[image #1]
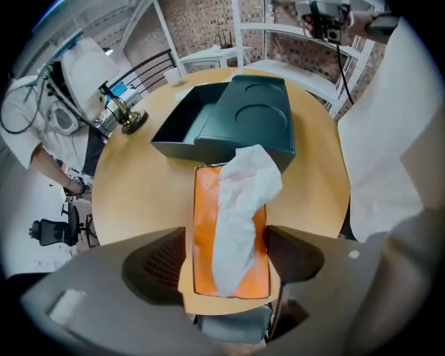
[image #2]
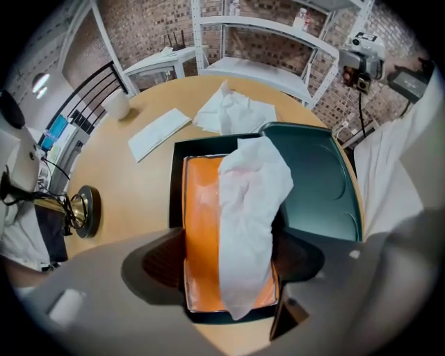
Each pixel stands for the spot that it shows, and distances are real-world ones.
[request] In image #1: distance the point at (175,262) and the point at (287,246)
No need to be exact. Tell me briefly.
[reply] Around 10 cm.
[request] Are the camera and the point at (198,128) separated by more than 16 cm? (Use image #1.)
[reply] Yes
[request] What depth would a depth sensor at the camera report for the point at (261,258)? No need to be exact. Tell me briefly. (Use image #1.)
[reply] It's 9 cm away.
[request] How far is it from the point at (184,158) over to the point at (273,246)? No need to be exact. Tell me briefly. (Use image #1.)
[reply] roughly 21 cm
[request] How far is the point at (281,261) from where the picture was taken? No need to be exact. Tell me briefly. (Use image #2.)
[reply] It's 7 cm away.
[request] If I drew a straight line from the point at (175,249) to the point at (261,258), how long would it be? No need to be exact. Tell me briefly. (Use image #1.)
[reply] I get 9 cm.
